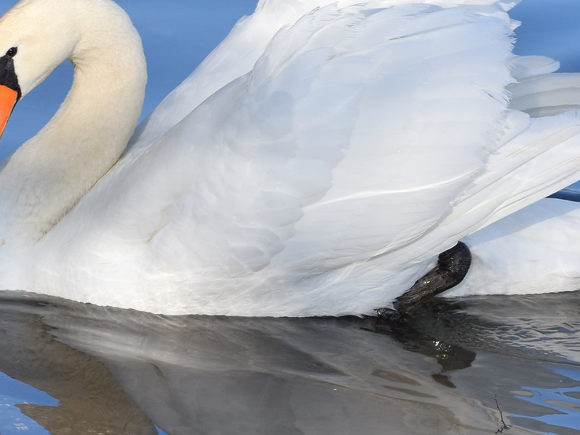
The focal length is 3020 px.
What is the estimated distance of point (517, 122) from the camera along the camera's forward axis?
10505 mm

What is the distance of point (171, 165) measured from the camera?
10469 millimetres

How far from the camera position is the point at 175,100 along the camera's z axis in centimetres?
1217

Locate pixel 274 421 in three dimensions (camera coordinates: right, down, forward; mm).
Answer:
(-48, 627, 9313)

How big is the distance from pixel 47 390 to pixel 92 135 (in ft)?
7.02

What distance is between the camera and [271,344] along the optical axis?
10.6 m

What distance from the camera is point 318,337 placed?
10799mm

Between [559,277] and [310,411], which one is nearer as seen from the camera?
[310,411]

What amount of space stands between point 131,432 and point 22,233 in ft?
8.06

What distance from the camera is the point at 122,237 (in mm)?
10788

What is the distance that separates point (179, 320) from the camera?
11.0 metres

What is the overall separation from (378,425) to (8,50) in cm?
263

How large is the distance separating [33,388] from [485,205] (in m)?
1.72

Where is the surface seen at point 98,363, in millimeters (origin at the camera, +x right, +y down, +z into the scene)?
(-651, 496, 10277)

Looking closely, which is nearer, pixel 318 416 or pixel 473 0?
pixel 318 416

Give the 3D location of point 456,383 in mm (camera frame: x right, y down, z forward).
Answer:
(547, 545, 9968)

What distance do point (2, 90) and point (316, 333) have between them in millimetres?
1523

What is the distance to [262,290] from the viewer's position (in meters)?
10.8

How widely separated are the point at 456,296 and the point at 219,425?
8.01 ft

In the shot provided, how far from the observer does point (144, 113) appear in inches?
562

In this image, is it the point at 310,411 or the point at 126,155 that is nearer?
the point at 310,411
